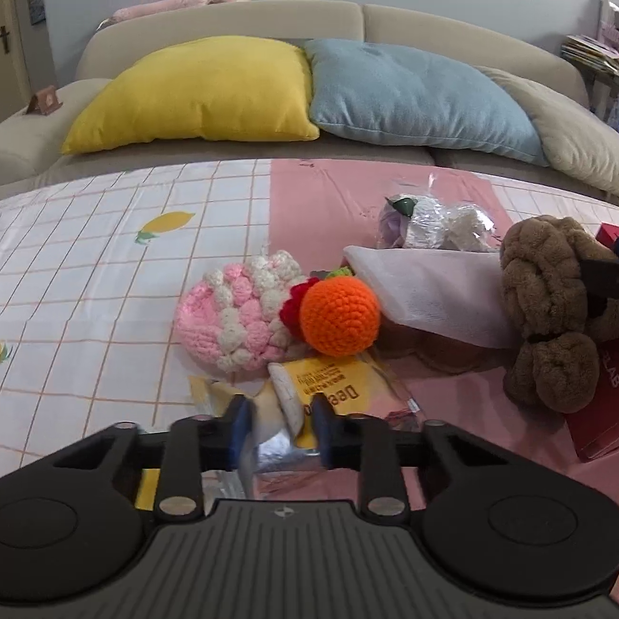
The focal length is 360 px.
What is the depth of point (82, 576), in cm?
3.7
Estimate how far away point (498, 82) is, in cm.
54.7
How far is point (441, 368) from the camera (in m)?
0.22
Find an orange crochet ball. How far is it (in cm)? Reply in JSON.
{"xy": [338, 310], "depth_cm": 17.2}
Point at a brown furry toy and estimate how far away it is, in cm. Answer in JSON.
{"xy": [561, 321], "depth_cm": 16.2}
